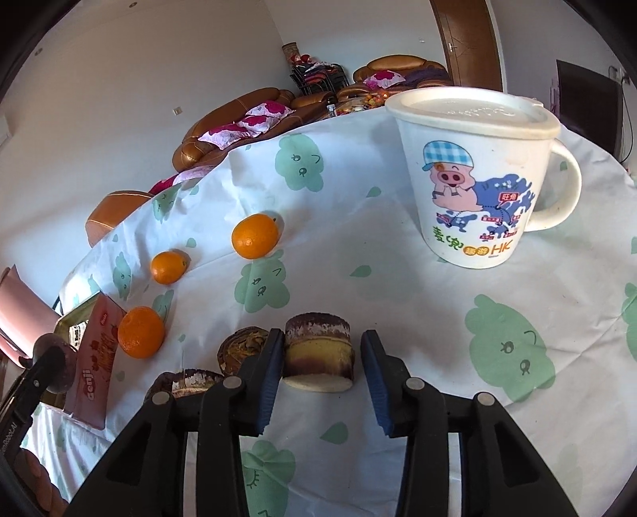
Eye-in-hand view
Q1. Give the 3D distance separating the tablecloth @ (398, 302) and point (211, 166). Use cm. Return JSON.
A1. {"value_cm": 151.7}

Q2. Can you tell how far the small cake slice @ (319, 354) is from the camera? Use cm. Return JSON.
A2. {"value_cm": 9.9}

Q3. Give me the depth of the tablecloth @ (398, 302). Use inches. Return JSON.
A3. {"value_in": 5.3}

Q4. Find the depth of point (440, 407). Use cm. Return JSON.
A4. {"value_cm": 6.1}

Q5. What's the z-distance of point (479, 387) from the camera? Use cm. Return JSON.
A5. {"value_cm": 9.0}

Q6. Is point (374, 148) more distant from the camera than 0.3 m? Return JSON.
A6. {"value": false}

